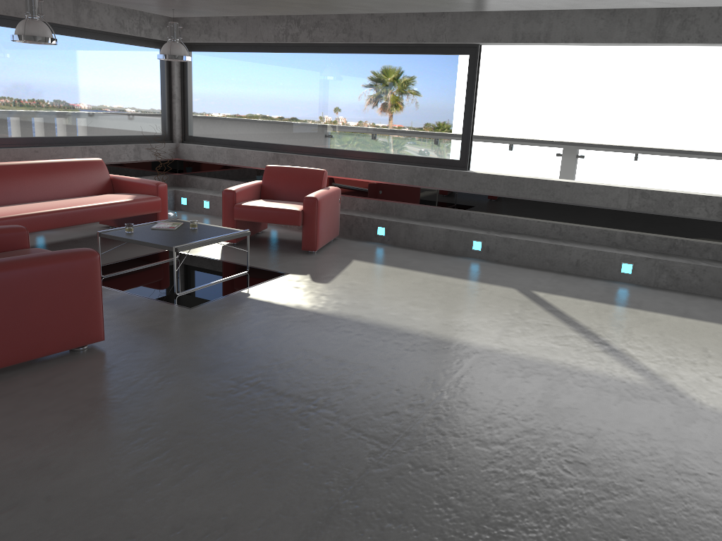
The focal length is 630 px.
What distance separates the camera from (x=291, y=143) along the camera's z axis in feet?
29.5

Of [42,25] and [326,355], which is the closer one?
[326,355]

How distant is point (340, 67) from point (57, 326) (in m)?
5.67

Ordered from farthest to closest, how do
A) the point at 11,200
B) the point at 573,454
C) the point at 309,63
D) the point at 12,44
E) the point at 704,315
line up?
the point at 309,63
the point at 12,44
the point at 11,200
the point at 704,315
the point at 573,454

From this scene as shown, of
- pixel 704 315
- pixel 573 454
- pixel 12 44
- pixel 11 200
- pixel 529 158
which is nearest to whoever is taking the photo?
pixel 573 454

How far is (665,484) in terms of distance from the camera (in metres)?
2.97

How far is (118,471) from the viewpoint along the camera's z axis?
284 centimetres

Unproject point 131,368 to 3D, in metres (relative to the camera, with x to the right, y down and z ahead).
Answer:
(-1.44, 0.62, 3.91)

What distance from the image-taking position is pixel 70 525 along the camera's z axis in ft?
8.10

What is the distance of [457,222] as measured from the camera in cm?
786

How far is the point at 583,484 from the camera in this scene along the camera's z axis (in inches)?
116

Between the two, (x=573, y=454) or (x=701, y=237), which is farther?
(x=701, y=237)

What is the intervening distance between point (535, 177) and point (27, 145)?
20.2ft

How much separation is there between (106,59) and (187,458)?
7.24 metres

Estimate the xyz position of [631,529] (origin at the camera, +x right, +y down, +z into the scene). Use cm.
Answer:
(114, 109, 263)

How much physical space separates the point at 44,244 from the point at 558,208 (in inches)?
229

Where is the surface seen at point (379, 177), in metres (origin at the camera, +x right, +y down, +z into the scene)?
(0.25, -1.22, 8.24)

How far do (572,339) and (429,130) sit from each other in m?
3.97

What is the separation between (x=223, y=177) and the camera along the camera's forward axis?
9.45m

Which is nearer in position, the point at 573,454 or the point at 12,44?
the point at 573,454

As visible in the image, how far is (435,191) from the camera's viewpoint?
312 inches

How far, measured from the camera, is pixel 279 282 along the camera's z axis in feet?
19.6

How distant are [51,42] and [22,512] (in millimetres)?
4725
